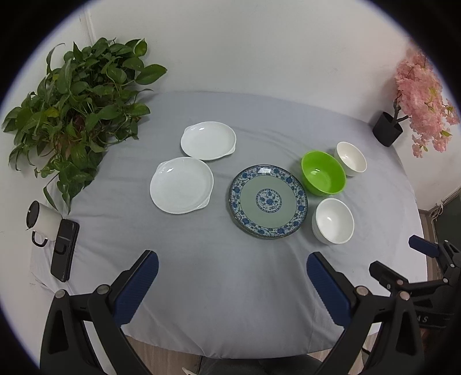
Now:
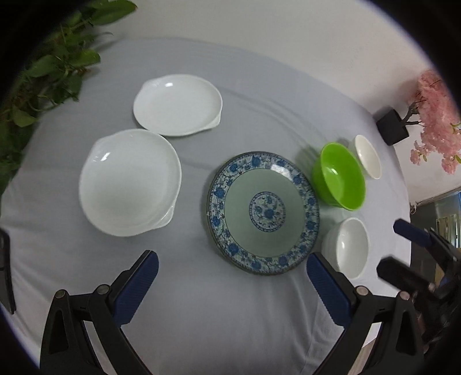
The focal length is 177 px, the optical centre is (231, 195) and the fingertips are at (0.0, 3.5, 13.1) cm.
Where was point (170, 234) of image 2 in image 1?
[206, 213]
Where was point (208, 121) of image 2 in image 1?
[228, 149]
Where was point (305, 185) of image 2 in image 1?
[295, 183]
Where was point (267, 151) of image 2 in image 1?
[266, 164]
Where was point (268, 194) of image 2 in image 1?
[269, 190]
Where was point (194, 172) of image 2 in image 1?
[221, 180]
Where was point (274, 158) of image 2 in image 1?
[271, 167]
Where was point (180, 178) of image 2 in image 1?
[213, 183]
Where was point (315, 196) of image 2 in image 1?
[303, 189]
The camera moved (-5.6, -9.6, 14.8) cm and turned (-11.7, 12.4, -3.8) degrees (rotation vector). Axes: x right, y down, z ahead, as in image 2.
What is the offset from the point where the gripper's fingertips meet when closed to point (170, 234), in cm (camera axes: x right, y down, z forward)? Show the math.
Match in image 1: (206, 213)
Lens distortion: small
Without the rotation = (206, 213) rotated by (11.7, -12.4, 3.8) degrees = (165, 173)
Parallax in y = 173 − 234 = -61 px
Pixels from centre = 173 − 195 = -22 px
Depth = (focal length × move down − pixels from centre × move ahead) ÷ parallax = (177 × (-9.6) − (-22) × 14.8) ÷ (-61) = (-1699.2 − (-325.6)) ÷ (-61) = -1373.6 ÷ (-61) = 22.5 cm
Right of the camera ≈ -8.3 cm
Down from the camera ≈ 5.2 cm
From the fingertips = (right, down, depth) − fingertips = (-8.3, 5.2, 22.5) − (0.0, 3.5, 13.1) = (-8.3, 1.7, 9.4) cm
Between the fingers? no
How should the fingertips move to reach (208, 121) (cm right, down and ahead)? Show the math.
Match in image 1: (228, 149)
Lens distortion: too large to triangulate
Depth ≈ 27.8 cm
Right of the camera ≈ -3.9 cm
Down from the camera ≈ -12.7 cm
From the fingertips = (right, down, depth) − fingertips = (-3.9, -12.7, 27.8) − (0.0, 3.5, 13.1) = (-3.9, -16.2, 14.7) cm
Between the fingers? no
